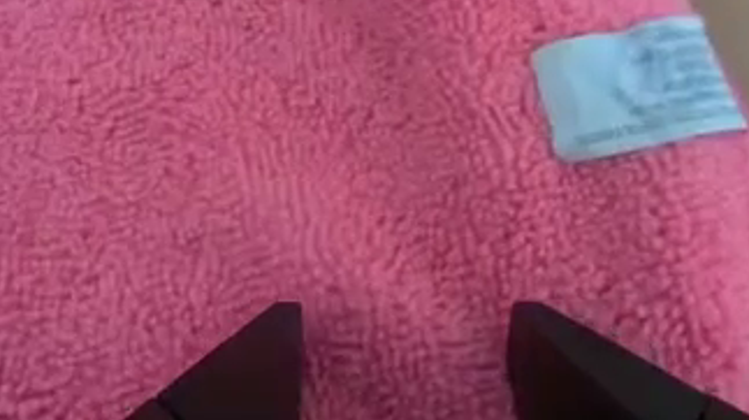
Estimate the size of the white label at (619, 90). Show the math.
Physical size: about 2.8 cm
Opposite edges: (542, 106), (720, 70)
Size in pixels = sqrt((720 - 542)^2 + (106 - 70)^2) = 182 px
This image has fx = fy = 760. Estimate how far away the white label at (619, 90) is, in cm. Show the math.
Depth = focal length * physical size / size in pixels = 760 * 2.8 / 182 = 11.7 cm
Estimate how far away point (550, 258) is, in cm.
10.8
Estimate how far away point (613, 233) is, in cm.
10.8
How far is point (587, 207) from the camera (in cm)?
10.9
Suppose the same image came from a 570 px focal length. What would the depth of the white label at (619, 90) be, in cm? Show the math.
Depth = focal length * physical size / size in pixels = 570 * 2.8 / 182 = 8.8 cm
